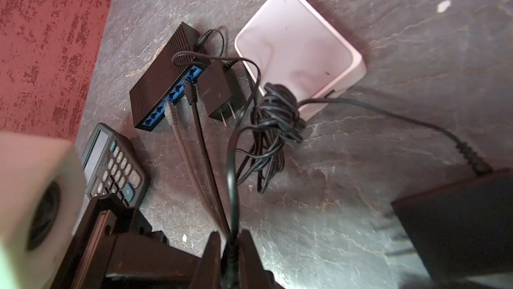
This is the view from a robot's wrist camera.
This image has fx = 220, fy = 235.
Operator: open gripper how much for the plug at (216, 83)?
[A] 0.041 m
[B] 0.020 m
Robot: [A]
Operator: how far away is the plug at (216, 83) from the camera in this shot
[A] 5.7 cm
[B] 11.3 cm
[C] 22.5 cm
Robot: [C]
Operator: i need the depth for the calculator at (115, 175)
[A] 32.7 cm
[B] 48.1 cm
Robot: [A]
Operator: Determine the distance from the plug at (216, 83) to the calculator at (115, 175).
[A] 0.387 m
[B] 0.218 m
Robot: [B]
